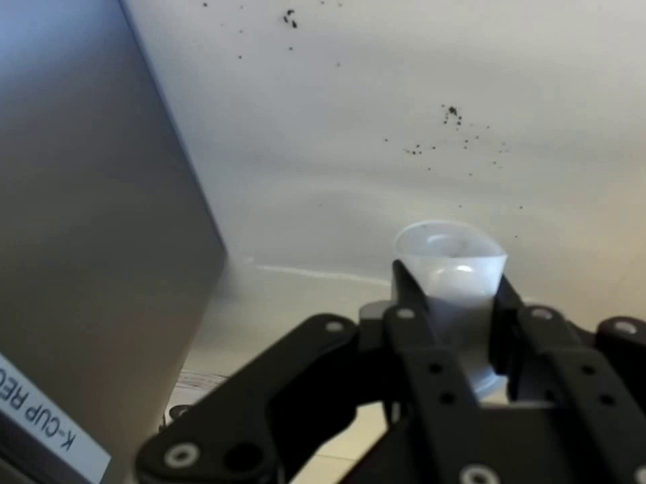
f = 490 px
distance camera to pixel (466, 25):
8 in
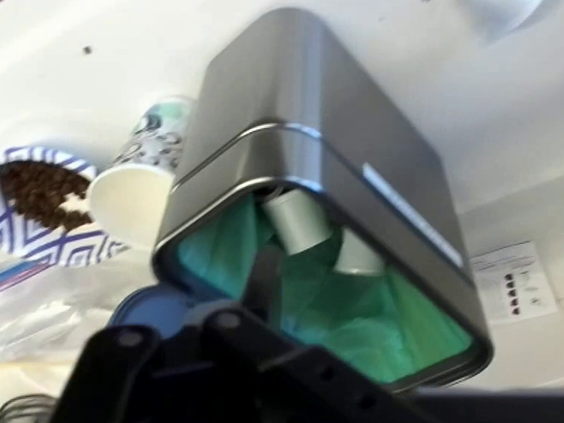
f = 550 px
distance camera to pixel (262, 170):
11 in
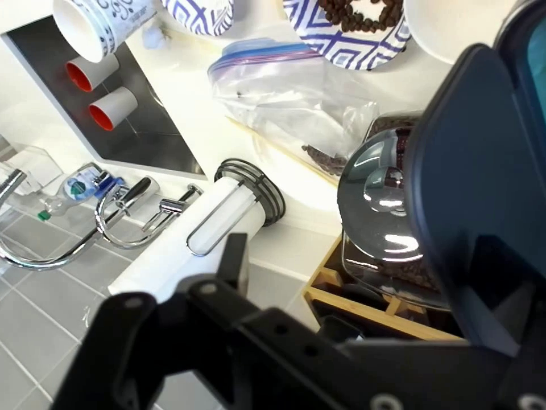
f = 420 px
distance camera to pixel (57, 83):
47 in
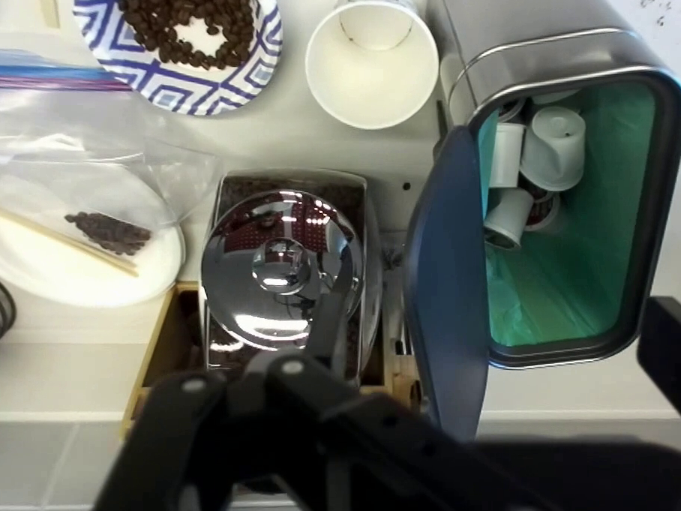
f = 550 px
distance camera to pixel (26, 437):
26 in
